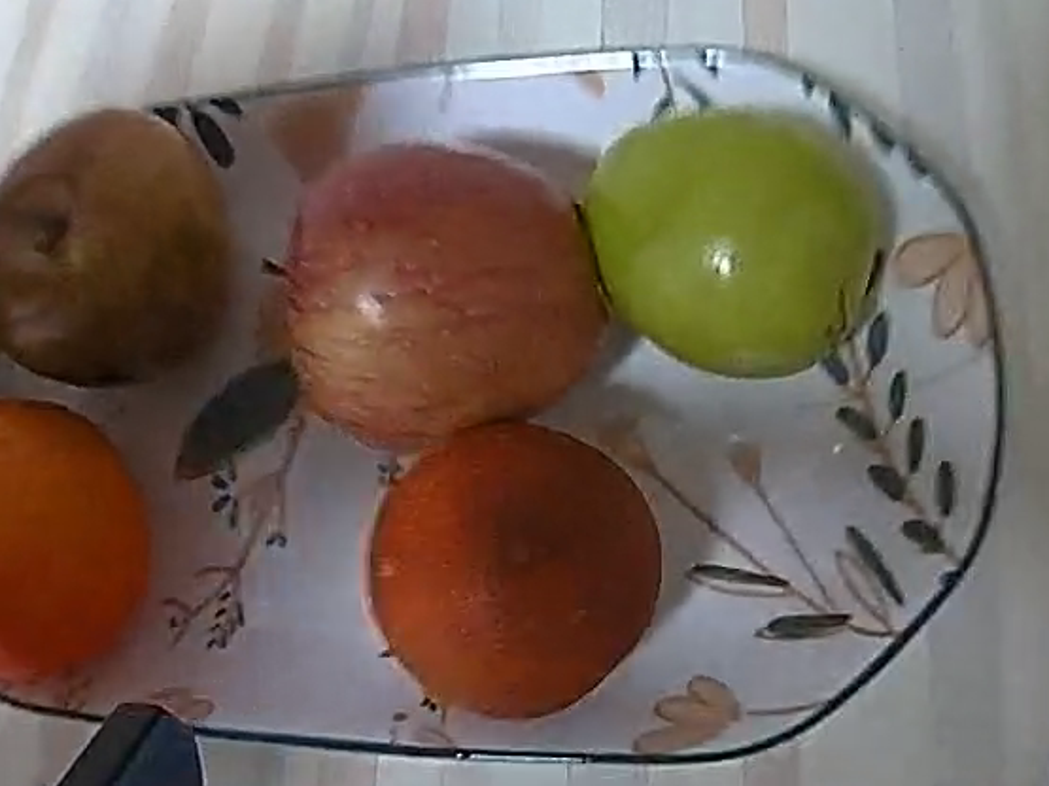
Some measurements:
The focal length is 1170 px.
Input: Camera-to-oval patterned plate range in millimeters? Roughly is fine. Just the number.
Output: 245
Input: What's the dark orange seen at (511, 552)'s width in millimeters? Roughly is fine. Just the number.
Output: 55
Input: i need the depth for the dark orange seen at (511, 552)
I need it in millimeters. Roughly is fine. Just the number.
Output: 204
